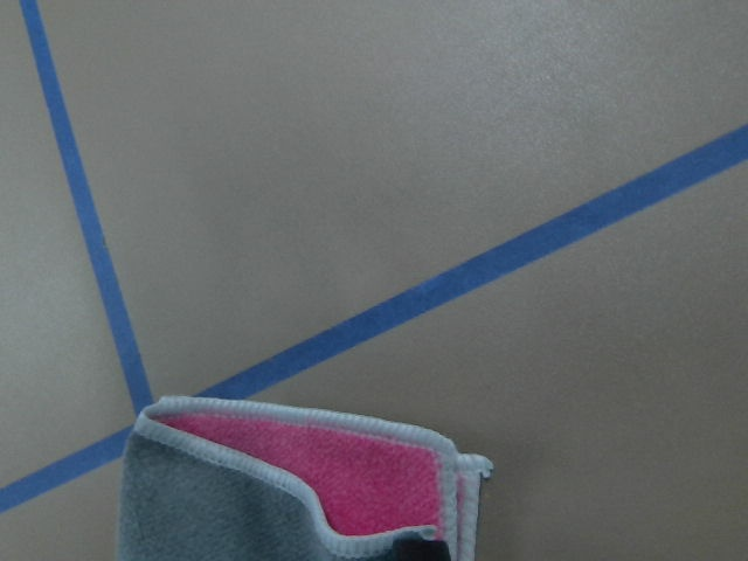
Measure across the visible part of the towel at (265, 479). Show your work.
Actual size: about 12.8 cm
Opposite edges: (123, 479), (485, 479)
Size in the image = 485 - 123 = 362 px
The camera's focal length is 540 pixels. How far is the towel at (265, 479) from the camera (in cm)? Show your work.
Distance from the camera = focal length * actual size / size in the image = 540 * 12.8 / 362 = 19.1 cm
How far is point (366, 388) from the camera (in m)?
0.193
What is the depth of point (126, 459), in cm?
19.5
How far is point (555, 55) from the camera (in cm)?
18.9
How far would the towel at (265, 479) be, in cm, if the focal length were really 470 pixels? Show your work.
Distance from the camera = focal length * actual size / size in the image = 470 * 12.8 / 362 = 16.6 cm
